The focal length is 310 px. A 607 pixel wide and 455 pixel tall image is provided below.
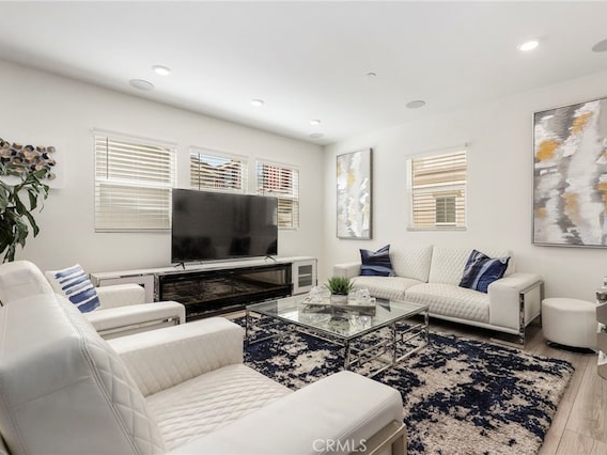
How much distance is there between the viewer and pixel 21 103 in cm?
314

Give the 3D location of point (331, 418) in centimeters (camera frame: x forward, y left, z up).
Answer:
(79, -7, -48)

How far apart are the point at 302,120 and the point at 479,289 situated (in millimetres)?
3116

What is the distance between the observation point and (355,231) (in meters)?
5.17

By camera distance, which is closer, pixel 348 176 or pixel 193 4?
pixel 193 4

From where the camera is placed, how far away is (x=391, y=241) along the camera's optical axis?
15.5 feet

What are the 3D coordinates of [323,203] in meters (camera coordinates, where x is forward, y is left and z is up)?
(5.77, -0.37, 0.44)

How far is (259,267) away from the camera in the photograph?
434cm

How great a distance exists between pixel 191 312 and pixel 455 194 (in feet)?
11.9

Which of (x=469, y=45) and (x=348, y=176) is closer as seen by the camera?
(x=469, y=45)

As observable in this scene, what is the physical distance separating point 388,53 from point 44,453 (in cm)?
313

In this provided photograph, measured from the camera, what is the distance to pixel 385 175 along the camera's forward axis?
4.82 meters

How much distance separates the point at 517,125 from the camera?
11.4 ft

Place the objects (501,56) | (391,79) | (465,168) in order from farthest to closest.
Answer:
(465,168) → (391,79) → (501,56)

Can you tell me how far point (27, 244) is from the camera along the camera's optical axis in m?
3.15

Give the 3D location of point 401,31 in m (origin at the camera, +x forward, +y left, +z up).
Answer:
(2.42, -0.76, 1.53)

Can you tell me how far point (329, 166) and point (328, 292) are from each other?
10.9ft

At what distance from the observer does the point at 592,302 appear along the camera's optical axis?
2847 mm

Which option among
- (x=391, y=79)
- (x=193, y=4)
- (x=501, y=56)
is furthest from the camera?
(x=391, y=79)

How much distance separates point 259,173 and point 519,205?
11.5 feet

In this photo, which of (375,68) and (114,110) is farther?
(114,110)

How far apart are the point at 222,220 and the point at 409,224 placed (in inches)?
103

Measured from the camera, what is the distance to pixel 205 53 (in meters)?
2.82
